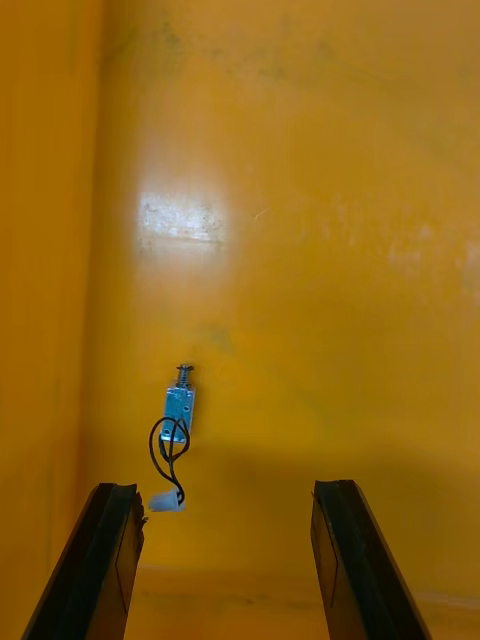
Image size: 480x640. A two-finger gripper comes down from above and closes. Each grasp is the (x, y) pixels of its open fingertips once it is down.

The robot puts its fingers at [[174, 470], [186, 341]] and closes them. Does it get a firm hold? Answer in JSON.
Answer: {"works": false, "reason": "slips"}

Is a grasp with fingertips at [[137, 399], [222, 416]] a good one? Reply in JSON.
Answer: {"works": true}

